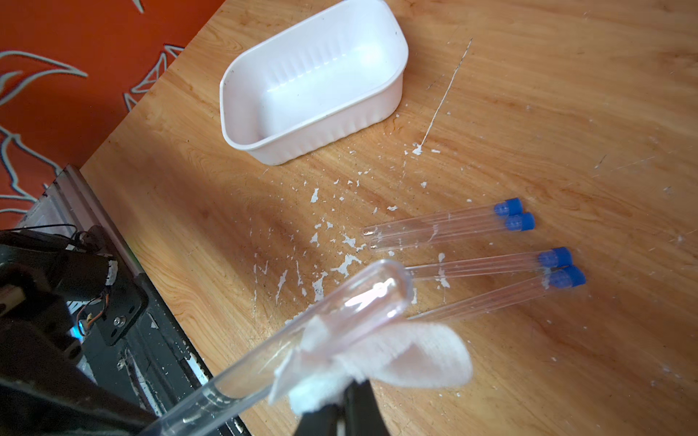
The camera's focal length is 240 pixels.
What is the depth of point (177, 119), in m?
0.463
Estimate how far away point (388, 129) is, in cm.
32.5
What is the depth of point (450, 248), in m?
0.257
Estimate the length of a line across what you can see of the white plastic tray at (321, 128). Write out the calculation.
Physical span: about 17.1 cm
Edge pixels: (285, 29), (339, 138)
Apparent span = sqrt((339 - 285)^2 + (138 - 29)^2) = 122 px
